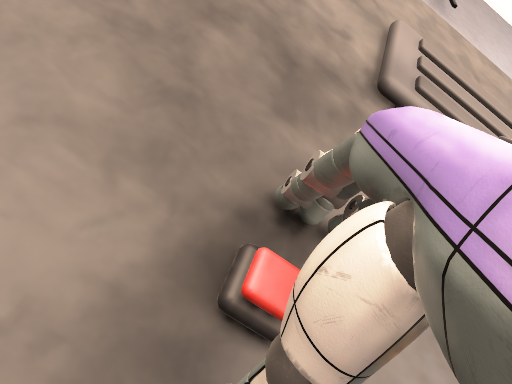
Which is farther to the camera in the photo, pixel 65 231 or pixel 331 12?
pixel 331 12

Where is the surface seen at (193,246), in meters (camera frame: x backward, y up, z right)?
(-0.184, -0.024, -0.028)

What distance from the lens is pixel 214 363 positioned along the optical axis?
0.163 metres

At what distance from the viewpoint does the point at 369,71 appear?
369mm

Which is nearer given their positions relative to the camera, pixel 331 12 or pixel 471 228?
pixel 471 228

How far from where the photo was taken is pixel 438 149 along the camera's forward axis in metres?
0.090

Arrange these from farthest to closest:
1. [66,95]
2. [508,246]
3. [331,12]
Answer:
[331,12], [66,95], [508,246]

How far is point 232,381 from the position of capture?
0.163 metres

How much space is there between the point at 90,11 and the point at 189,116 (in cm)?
7.9

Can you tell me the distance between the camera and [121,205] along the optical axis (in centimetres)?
17.6

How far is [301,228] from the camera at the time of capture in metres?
0.225

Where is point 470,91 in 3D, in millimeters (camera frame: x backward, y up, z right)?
(-419, 102, 219)

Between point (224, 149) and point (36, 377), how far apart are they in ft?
0.446

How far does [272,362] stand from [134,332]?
0.068 meters

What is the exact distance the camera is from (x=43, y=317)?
14.0 centimetres

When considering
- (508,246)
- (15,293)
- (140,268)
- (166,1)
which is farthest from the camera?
(166,1)

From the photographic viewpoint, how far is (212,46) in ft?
0.875

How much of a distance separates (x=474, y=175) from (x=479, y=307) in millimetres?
25

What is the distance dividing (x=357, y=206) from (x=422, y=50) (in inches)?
10.76

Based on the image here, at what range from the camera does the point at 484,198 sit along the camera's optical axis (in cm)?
6.8

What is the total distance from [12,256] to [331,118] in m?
0.220

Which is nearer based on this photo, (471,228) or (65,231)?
(471,228)

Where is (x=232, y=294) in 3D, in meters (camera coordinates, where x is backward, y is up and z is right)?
(-0.169, -0.042, -0.010)
